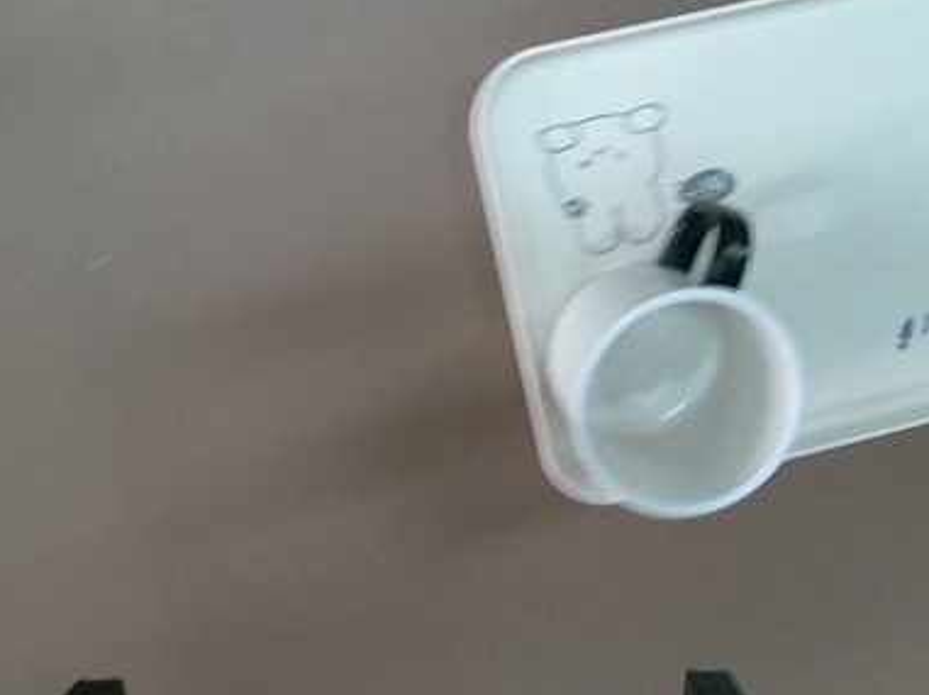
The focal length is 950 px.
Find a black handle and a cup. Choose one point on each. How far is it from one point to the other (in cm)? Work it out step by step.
Black handle: at (703, 218), depth ≈ 42.6 cm
Cup: at (676, 379), depth ≈ 46.4 cm
Difference across the image ≈ 7.4 cm
Depth difference = 46.4 - 42.6 = 3.8 cm
Distance = √(difference across the image² + depth difference²) = √(7.4² + 3.8²) = 8.3 cm
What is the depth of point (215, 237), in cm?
42.4
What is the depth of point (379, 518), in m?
0.465
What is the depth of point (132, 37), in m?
0.401
